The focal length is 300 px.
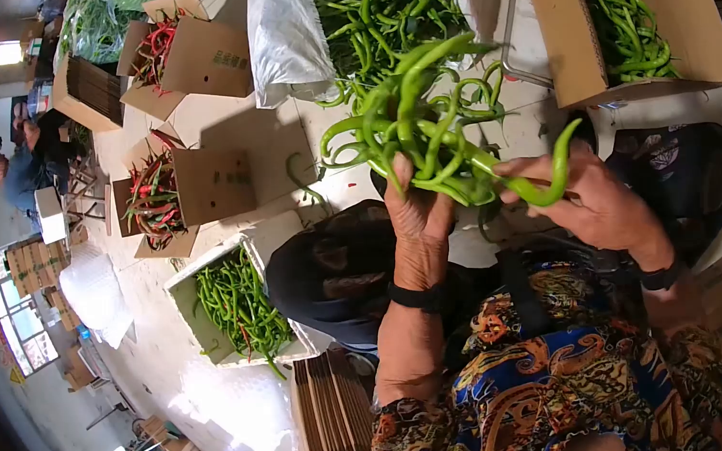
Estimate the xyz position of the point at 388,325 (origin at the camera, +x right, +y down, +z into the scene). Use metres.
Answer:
(0.031, 0.125, 0.352)

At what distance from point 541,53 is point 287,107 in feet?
2.200

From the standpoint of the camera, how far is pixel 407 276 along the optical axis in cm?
33.2

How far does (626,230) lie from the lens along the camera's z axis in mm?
159

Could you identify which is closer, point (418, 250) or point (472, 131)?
point (418, 250)

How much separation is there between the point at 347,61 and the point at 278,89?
19.0cm

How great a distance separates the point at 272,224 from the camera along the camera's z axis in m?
0.767

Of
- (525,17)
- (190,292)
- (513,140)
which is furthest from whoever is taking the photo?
(190,292)

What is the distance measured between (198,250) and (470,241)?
1018mm

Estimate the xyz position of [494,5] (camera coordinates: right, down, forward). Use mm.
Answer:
(316, -542, 520)

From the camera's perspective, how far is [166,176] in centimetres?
61.1

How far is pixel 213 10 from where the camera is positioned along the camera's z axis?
2.505 feet

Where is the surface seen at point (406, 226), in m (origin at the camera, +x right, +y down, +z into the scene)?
(0.048, 0.001, 0.312)

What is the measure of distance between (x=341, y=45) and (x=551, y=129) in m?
0.555

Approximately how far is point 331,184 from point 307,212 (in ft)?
0.364

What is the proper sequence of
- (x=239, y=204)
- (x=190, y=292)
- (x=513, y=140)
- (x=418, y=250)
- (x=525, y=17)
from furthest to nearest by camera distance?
(x=190, y=292)
(x=239, y=204)
(x=513, y=140)
(x=525, y=17)
(x=418, y=250)

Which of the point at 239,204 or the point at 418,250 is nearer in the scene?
the point at 418,250

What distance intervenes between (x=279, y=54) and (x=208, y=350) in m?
0.961

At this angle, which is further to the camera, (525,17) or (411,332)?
(525,17)

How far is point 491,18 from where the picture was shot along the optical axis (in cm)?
53.5

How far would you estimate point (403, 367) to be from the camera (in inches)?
13.01

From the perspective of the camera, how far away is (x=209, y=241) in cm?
104.1

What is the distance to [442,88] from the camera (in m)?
0.620
